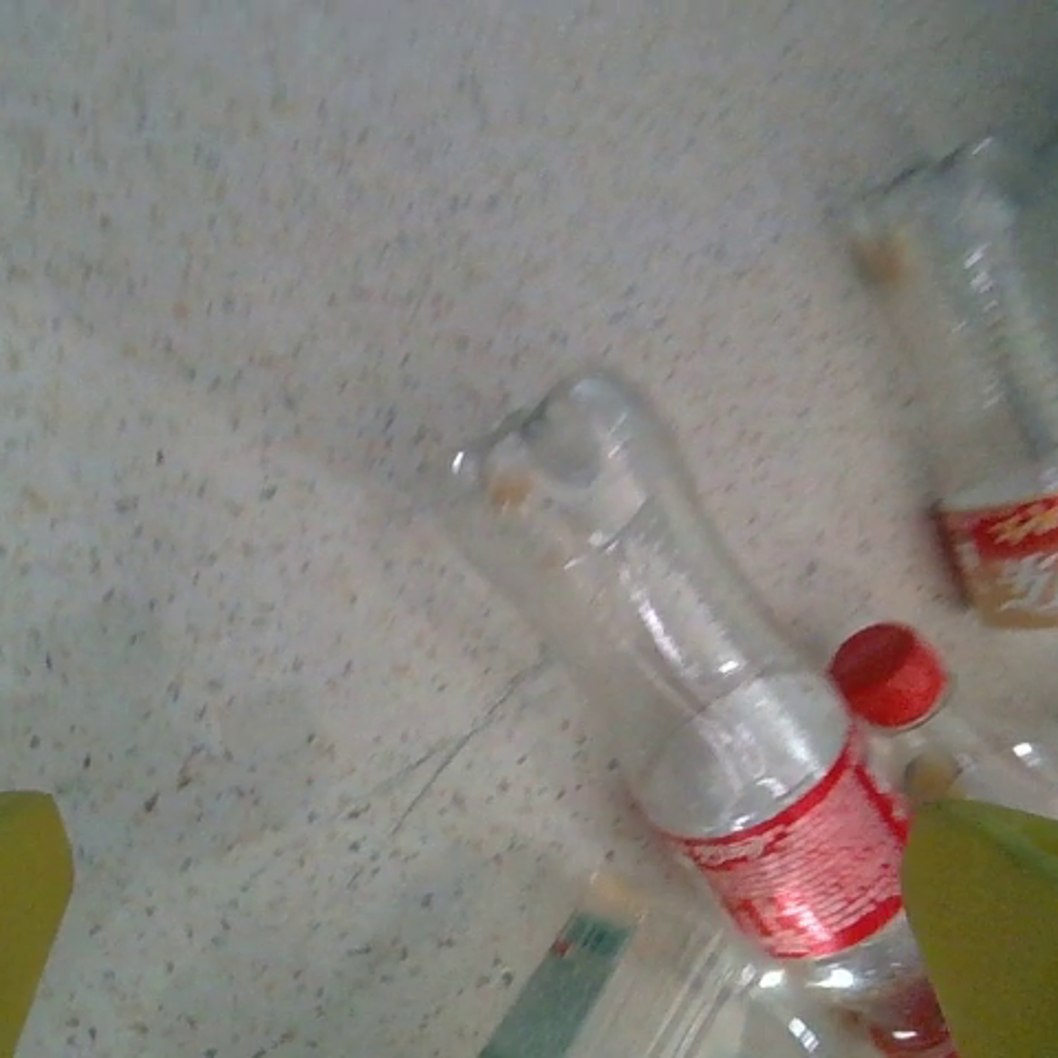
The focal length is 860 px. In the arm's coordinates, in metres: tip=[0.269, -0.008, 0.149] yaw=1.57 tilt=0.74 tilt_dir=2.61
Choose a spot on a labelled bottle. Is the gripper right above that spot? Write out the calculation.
Labelled bottle: at (1026, 373)
Spot straight below the gripper: (257, 738)
Gap right in the image: about 0.242 m
Gap up in the image: about 0.115 m
Image right, in the arm's axes = (cos(yaw), sin(yaw)) = (cos(1.57), sin(1.57)) = (0.001, 1.000)
Image up, in the arm's axes = (-sin(yaw), cos(yaw)) = (-1.000, 0.001)
Move = gap right * image right + gap up * image up = 0.242 * (0.001, 1.000) + 0.115 * (-1.000, 0.001) = (-0.115, 0.242) m
New position = tip + move = (0.269, -0.008) + (-0.115, 0.242) = (0.154, 0.234) m
Length of the move = sqrt((-0.115)^2 + 0.242^2) = 0.268 m
Lined up (within 0.02 m)? 0.268 >= 0.02, so no
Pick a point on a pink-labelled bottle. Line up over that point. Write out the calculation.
Pink-labelled bottle: at (741, 748)
Spot straight below the gripper: (257, 738)
Gap right in the image: about 0.116 m
Gap up in the image: about -0.003 m
Image right, in the arm's axes = (cos(yaw), sin(yaw)) = (cos(1.57), sin(1.57)) = (0.001, 1.000)
Image up, in the arm's axes = (-sin(yaw), cos(yaw)) = (-1.000, 0.001)
Move = gap right * image right + gap up * image up = 0.116 * (0.001, 1.000) + (-0.003) * (-1.000, 0.001) = (0.003, 0.116) m
New position = tip + move = (0.269, -0.008) + (0.003, 0.116) = (0.272, 0.108) m
Length of the move = sqrt(0.003^2 + 0.116^2) = 0.116 m
Lined up before the move (within 0.02 m)? 0.116 >= 0.02, so no
